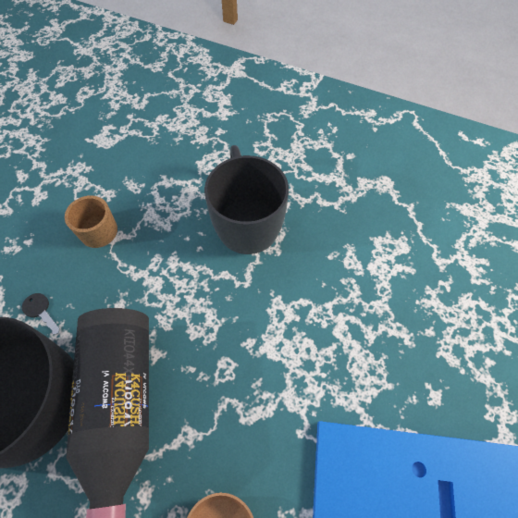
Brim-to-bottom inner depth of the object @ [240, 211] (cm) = 7.0
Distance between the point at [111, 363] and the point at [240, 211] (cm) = 23.0
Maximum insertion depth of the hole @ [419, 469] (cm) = 0.6
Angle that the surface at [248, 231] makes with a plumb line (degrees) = 1
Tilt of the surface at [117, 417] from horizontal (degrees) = 27
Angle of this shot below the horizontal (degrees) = 63
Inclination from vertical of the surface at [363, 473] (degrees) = 90
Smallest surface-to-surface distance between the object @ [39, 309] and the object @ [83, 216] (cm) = 7.1
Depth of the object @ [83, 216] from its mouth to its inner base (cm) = 3.4
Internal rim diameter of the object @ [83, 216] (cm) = 4.1
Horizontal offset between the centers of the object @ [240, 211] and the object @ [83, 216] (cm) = 17.9
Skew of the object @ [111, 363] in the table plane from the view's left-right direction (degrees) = 83
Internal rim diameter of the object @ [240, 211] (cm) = 8.1
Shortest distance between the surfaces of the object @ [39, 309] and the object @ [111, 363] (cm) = 4.2
